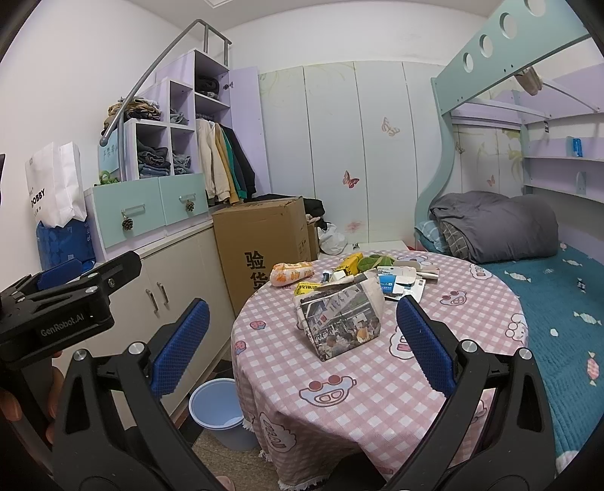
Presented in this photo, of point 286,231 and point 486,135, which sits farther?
point 486,135

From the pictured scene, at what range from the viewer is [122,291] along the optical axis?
61.5cm

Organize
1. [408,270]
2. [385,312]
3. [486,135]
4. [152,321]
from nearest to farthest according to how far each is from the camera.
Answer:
[385,312] < [408,270] < [152,321] < [486,135]

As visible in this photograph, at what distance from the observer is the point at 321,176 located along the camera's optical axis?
1719 mm

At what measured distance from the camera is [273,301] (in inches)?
18.33

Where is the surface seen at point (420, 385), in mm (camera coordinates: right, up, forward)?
(138, -181, 205)

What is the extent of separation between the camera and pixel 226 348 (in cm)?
122.8

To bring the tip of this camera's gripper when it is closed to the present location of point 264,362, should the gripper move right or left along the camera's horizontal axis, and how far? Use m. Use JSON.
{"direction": "left", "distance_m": 0.056}

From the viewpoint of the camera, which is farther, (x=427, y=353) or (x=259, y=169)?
(x=259, y=169)

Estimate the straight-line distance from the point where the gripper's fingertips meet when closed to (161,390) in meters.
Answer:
0.091

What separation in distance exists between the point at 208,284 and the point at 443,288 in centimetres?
109.3

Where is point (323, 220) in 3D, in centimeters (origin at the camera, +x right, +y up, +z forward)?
(14.7, 9.0, 168.0)

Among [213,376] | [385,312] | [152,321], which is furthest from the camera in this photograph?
[213,376]

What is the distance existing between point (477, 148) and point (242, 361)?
202.3 centimetres

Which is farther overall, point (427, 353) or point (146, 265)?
point (146, 265)

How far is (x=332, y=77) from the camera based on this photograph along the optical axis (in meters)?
1.503

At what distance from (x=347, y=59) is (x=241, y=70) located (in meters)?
0.854

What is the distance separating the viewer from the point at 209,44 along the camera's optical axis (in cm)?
151.3

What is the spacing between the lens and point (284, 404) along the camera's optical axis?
21.4cm

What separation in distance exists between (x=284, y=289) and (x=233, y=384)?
1.798 feet

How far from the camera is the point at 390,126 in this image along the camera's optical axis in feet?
4.994

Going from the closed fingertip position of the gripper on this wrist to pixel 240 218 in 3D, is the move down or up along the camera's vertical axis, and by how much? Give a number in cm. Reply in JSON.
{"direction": "up", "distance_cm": 10.7}

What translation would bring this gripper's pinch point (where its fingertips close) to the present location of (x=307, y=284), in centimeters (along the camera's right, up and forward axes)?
(0.6, -5.7, 27.9)

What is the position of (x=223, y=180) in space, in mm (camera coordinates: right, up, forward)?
(-481, 313, 1321)

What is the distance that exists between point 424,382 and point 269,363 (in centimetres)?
20.9

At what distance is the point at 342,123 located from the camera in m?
1.589

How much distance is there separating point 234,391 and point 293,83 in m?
1.995
